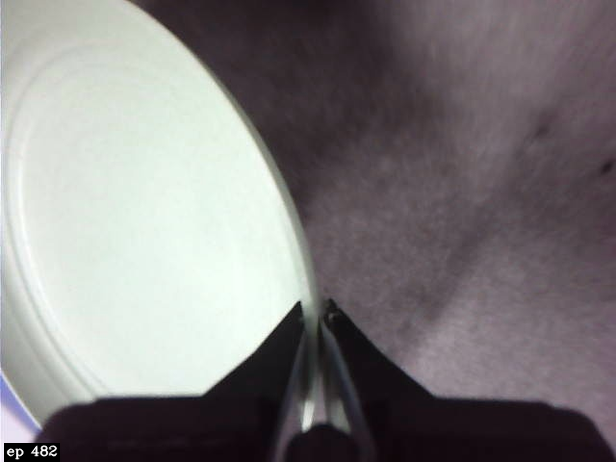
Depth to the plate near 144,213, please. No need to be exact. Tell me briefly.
Roughly 7 in from the viewpoint.
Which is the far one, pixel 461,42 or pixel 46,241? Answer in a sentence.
Pixel 46,241 is more distant.
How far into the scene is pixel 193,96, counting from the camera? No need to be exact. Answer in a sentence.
I'd say 6 in.
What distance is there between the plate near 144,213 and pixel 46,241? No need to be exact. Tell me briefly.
3 in
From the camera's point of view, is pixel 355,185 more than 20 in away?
No.
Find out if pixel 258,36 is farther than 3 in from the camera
Yes.
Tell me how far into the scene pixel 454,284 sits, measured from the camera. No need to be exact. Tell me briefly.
Roughly 7 in.
